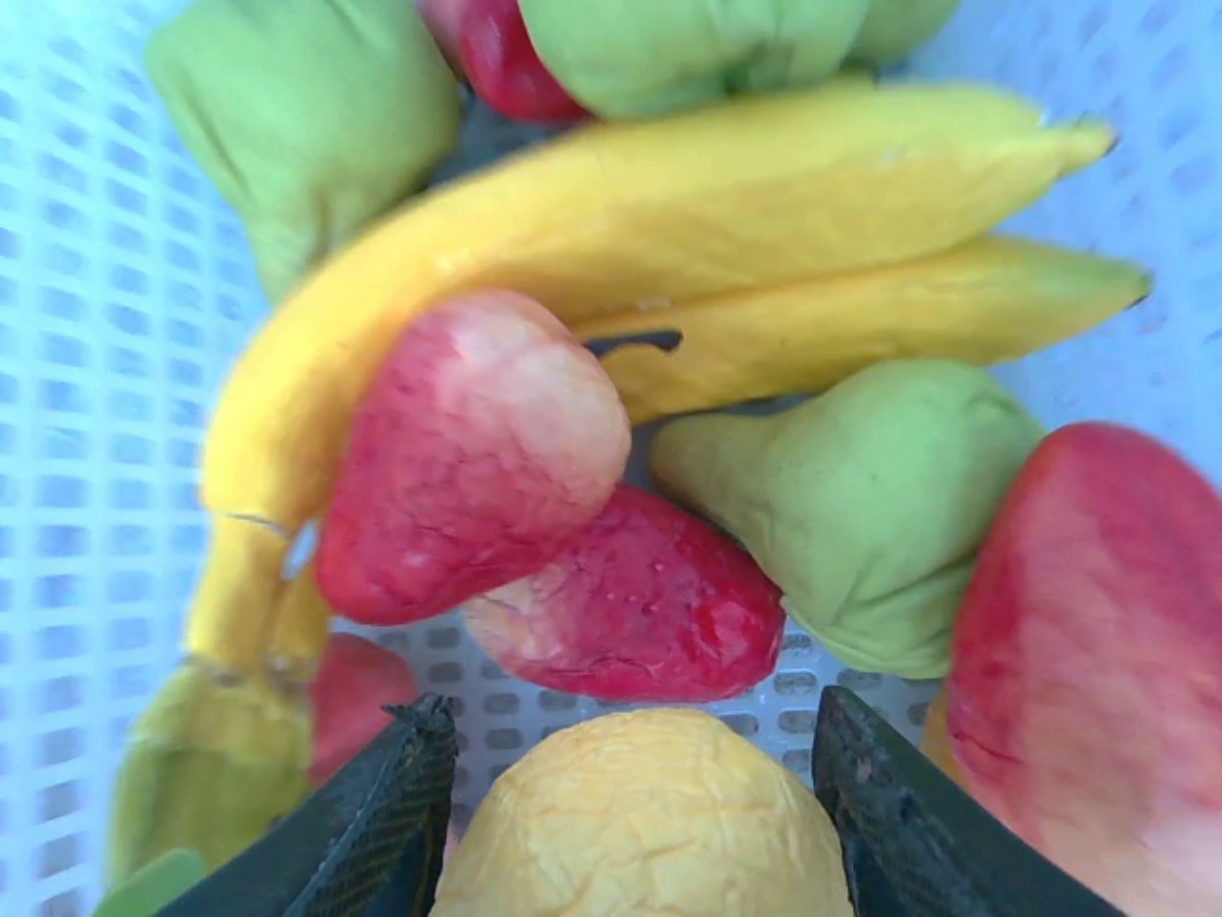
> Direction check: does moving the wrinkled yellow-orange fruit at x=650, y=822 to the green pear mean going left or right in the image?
Right.
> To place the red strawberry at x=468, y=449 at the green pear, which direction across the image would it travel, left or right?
Right.
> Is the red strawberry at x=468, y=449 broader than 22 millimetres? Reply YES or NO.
YES.
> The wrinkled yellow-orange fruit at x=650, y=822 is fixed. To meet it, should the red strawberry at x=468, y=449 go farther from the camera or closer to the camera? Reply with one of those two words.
Closer.
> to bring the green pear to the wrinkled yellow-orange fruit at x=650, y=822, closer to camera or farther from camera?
Closer.
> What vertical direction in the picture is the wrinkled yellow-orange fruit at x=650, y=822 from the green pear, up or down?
Down.
